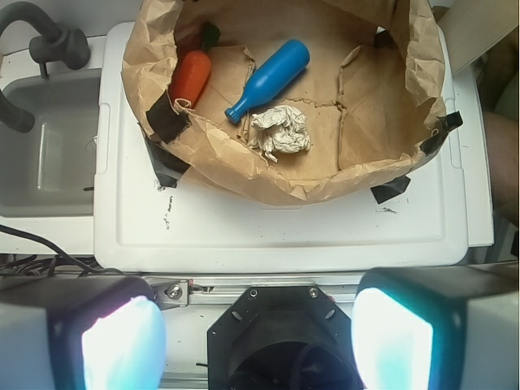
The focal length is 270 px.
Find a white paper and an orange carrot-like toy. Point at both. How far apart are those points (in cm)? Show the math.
White paper: at (280, 131), depth ~ 26.1 cm
Orange carrot-like toy: at (191, 77), depth ~ 28.0 cm
Gap across the image ~ 11.1 cm
Depth gap = 28.0 - 26.1 = 1.9 cm
Straight-line distance = sqrt(gap across the image**2 + depth gap**2) = sqrt(11.1**2 + 1.9**2) = 11.3 cm
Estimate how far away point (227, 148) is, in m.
0.17
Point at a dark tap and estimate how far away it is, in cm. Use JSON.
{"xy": [49, 45], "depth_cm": 28.6}
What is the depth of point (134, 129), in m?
0.30
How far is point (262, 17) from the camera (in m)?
0.29
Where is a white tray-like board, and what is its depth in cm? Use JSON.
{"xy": [276, 236], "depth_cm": 28.6}
